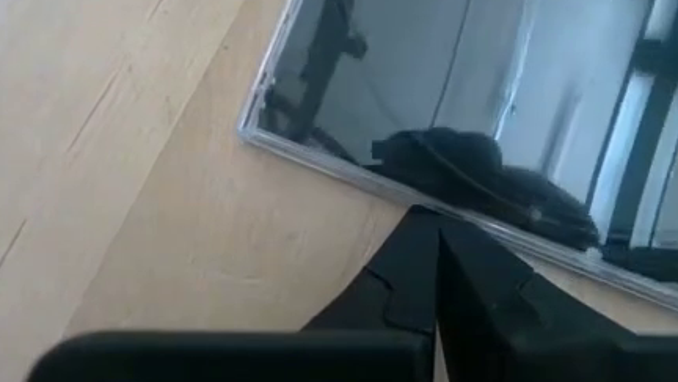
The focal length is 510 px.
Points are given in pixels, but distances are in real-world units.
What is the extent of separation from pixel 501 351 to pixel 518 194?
4.9 cm

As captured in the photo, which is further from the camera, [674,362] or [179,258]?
[179,258]

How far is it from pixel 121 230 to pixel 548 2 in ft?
0.33

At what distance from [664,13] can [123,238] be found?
0.12 metres

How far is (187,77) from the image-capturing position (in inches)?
4.00

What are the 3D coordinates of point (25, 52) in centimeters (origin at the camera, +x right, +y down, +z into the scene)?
(-6.1, -2.7, 10.2)

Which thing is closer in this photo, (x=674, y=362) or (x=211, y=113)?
(x=674, y=362)

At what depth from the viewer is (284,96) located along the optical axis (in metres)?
0.10

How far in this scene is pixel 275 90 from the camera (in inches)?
4.07

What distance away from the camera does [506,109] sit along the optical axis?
0.10 metres

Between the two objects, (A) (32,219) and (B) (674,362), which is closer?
(B) (674,362)

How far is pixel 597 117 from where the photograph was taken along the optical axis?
104 mm

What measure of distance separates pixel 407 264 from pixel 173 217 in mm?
46

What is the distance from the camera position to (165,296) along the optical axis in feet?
0.31

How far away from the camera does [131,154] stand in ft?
0.32

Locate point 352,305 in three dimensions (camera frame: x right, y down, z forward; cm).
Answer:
(0.2, 1.5, 6.7)

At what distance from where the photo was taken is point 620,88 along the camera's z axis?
105 mm

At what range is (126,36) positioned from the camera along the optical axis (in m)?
0.10

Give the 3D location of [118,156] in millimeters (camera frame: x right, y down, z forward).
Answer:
(-41, -7, 99)

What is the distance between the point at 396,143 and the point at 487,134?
0.02m

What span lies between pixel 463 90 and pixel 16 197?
0.290 feet
